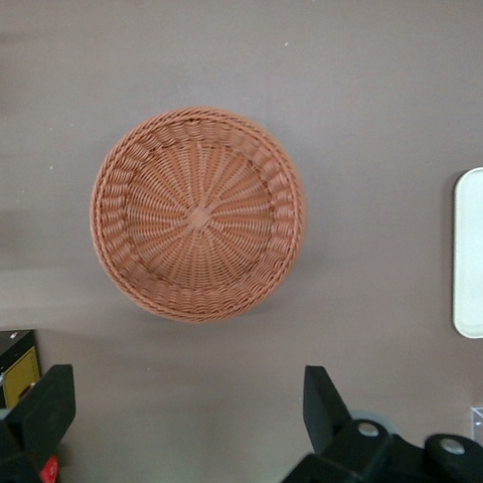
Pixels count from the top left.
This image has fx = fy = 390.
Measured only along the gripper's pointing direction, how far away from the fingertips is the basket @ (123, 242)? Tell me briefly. 0.411 m more.
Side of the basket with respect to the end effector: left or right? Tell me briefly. Left, I think.
